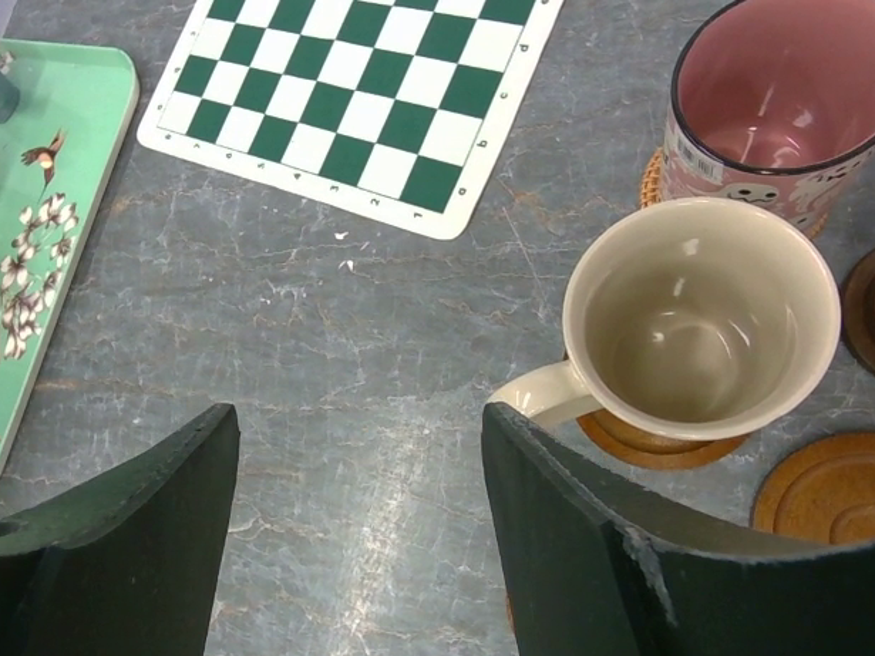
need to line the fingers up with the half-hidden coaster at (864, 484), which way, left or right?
right
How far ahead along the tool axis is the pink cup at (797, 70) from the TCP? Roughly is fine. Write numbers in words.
two hundred millimetres
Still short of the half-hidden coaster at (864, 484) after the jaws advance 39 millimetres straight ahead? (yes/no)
yes
